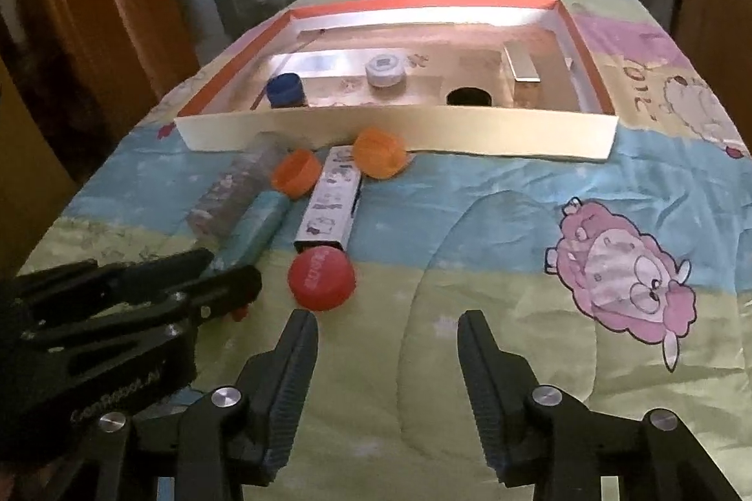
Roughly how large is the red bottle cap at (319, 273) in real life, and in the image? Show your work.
True span ≈ 3.0 cm
Endpoints: (307, 249), (336, 307)
Span in the image = √((336 - 307)² + (307 - 249)²) = 65 px
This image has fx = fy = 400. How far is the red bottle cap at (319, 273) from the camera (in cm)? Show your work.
Depth = focal length · true span / span in the image = 400 · 3.0 / 65 = 18.5 cm
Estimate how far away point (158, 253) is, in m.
0.212
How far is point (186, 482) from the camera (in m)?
0.050
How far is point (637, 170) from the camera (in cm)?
20.6
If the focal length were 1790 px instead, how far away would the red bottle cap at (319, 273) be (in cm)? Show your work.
Depth = focal length · true span / span in the image = 1790 · 3.0 / 65 = 82.6 cm
